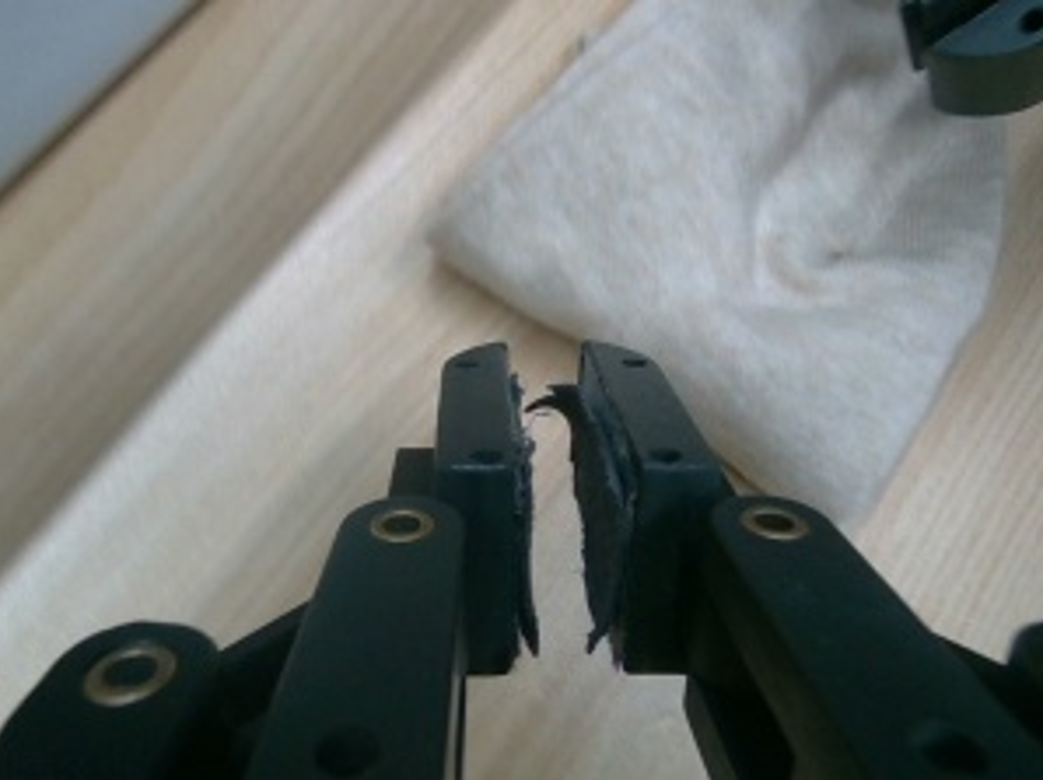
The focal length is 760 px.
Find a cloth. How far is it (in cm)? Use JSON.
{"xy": [729, 208], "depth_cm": 12.7}
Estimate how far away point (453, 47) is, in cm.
15.2
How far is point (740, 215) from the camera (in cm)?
12.9
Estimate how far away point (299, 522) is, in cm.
12.8
